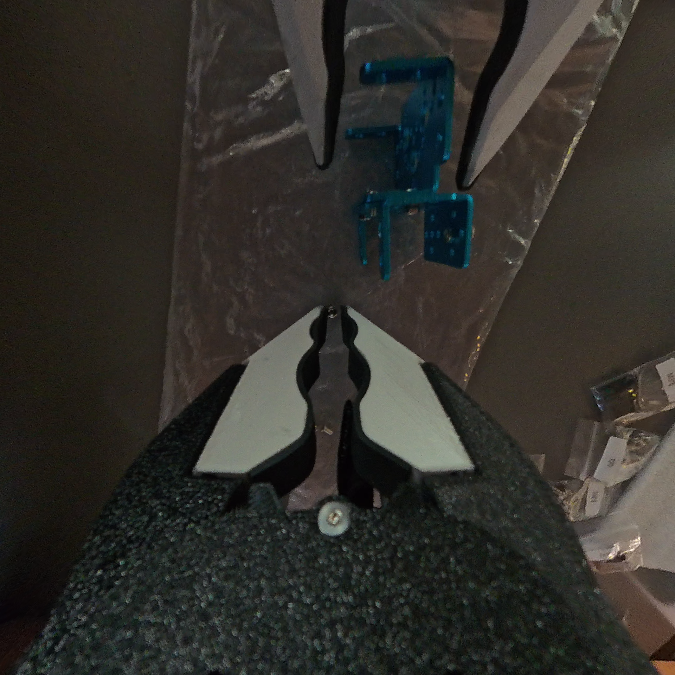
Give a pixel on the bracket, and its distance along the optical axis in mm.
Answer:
[420, 153], 102 mm

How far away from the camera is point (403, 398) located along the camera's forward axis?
8.2 cm

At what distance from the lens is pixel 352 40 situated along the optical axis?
0.119 m

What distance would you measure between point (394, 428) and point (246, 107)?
0.484 ft

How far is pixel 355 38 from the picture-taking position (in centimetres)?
11.9

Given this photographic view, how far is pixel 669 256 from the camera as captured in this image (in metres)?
0.151

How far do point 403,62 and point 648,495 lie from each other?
0.977 ft

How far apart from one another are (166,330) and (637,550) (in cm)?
35.6

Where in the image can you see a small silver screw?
[331,311]

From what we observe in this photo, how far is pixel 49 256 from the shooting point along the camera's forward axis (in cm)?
14.4

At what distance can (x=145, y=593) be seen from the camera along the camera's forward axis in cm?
4.3

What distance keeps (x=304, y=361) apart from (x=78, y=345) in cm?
14.7

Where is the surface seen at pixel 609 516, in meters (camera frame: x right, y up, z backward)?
(0.197, -0.130, -0.205)

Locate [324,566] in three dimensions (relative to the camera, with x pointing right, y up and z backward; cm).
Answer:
(-0.2, -3.7, -4.5)

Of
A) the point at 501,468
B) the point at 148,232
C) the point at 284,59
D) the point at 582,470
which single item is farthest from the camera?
the point at 582,470

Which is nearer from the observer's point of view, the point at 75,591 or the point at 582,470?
the point at 75,591

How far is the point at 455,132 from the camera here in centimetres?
13.1

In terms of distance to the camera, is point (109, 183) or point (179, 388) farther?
point (179, 388)

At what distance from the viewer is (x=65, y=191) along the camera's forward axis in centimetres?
13.4
